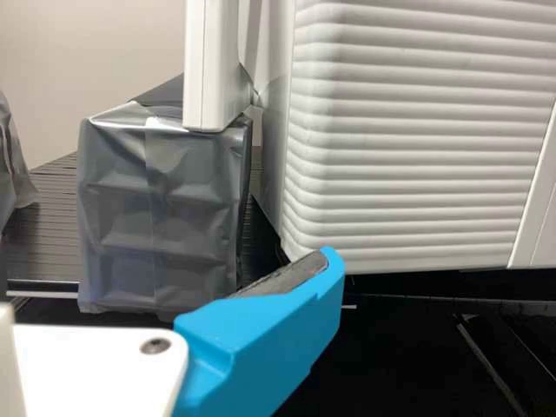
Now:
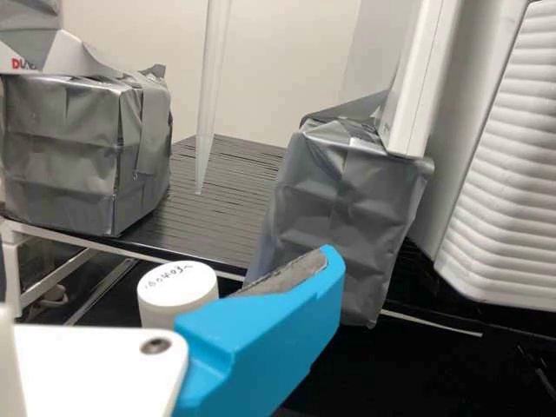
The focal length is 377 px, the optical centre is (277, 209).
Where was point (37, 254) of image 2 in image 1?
out of view
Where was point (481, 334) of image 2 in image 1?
[356, 306]
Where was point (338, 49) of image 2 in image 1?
hidden
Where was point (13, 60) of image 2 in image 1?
out of view
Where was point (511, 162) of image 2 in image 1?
[308, 119]
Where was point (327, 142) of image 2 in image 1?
[120, 126]
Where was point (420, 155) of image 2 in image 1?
[220, 127]
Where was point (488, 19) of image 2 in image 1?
out of view
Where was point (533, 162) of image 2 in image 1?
[326, 116]
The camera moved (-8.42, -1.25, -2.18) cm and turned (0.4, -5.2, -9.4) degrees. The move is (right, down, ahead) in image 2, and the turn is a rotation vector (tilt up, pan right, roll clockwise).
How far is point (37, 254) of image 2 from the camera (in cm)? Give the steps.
Match in image 1: out of view, so can't triangulate
Depth: about 35.9 cm
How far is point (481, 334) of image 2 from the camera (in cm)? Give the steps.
Match in image 1: (356, 306)
Lens distortion: small
Corrected for the turn = (356, 306) rotated by (-0.4, 5.2, 9.4) degrees = (375, 326)
Parallax in x = 375 - 481 = -106 px
Pixels from centre = 375 - 277 = 98 px
Depth = (focal length * move right - pixels from centre * move ahead) / parallax = (377 * (-8.42) - 98 * (-2.18)) / (-106) = (-3174.34 - (-213.64)) / (-106) = -2960.7 / (-106) = 27.9 cm
